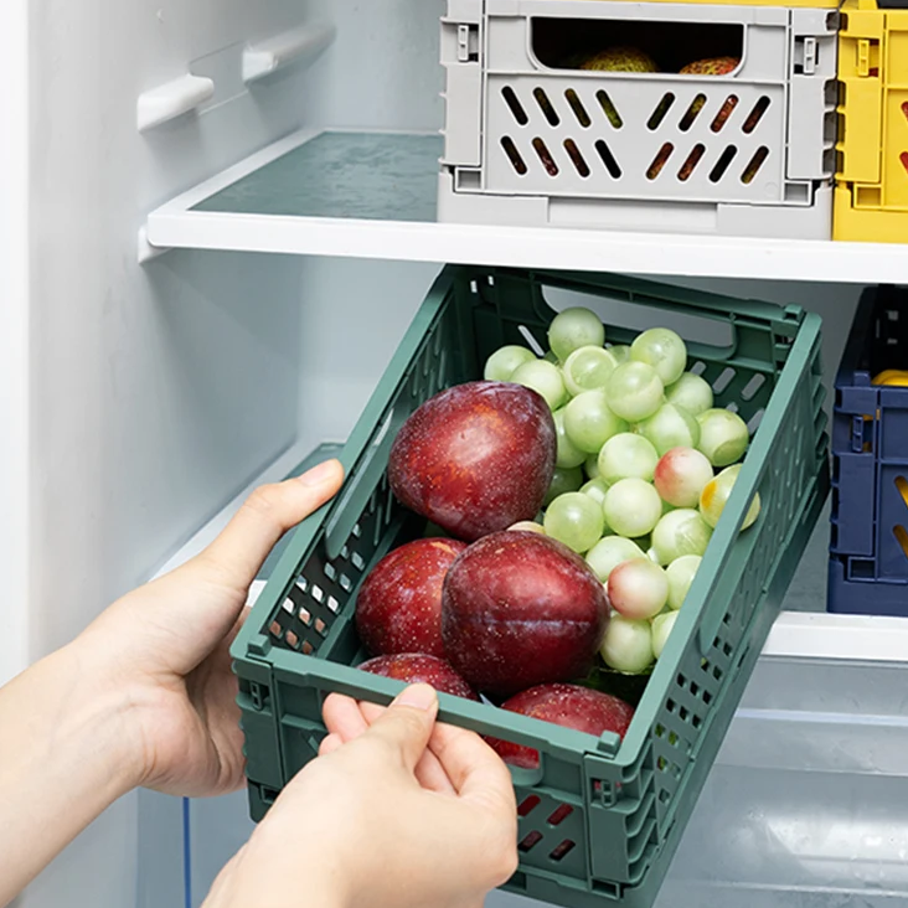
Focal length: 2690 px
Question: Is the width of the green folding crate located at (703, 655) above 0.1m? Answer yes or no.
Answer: Yes

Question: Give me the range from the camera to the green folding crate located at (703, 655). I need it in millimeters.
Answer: The camera is 1058mm from the green folding crate located at (703, 655).

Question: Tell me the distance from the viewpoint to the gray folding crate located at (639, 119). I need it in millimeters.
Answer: Somewhere near 1160mm.

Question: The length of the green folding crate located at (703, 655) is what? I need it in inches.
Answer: 11.2in end to end.

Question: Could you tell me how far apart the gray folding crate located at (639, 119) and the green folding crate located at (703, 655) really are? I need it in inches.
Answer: About 9.5in, straight-line.

